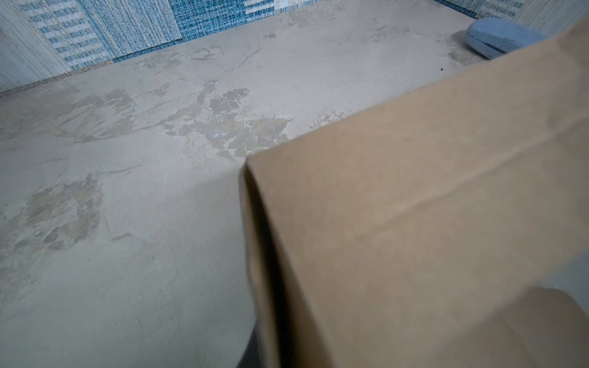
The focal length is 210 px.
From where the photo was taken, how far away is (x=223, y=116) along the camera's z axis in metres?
0.28

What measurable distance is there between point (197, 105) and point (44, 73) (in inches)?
11.74

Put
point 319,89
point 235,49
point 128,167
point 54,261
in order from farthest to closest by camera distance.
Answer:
point 235,49
point 319,89
point 128,167
point 54,261

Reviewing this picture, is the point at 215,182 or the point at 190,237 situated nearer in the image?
the point at 190,237

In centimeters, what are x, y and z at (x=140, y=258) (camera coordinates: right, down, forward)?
(-13.1, 7.0, 18.9)

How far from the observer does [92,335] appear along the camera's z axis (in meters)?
0.16

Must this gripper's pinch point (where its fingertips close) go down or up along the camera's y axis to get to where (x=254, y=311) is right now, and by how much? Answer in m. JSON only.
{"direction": "down", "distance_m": 0.050}

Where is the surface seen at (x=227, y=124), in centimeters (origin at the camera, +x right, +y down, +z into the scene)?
(-7.4, -6.5, 27.4)

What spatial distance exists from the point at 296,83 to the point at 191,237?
0.25 metres

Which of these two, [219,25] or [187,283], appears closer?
[187,283]

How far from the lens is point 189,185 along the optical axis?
0.23 metres

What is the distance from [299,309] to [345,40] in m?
0.43

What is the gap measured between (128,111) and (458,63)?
510mm

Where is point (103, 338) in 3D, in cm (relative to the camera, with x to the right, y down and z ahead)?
(-13.9, 11.7, 16.0)

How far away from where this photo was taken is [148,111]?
0.956 ft

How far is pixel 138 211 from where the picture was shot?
0.699 feet

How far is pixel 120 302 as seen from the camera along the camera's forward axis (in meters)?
0.17

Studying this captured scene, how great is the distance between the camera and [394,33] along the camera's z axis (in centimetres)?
38.3

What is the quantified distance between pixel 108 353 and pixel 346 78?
0.39 m

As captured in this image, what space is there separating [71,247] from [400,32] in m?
0.56

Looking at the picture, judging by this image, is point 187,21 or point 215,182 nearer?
point 215,182

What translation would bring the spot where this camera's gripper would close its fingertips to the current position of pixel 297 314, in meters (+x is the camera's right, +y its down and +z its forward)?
(0.004, -0.025, -0.052)

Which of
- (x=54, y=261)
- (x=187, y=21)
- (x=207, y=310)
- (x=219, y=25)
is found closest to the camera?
(x=207, y=310)

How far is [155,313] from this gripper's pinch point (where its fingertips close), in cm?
13.6

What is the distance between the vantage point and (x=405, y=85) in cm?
30.6

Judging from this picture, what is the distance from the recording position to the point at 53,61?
346 mm

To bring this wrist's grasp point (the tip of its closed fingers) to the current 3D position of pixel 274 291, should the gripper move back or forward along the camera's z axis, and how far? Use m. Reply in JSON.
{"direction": "back", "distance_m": 0.041}
